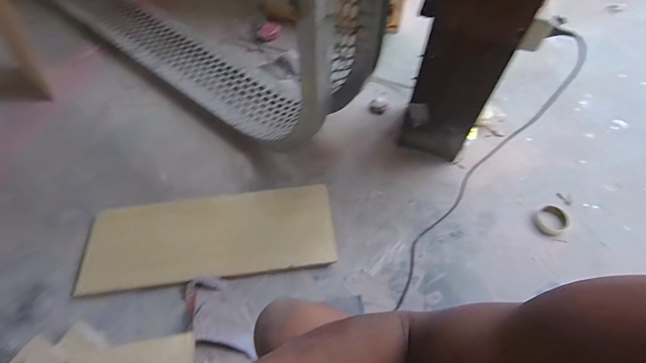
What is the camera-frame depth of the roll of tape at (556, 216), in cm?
98.4
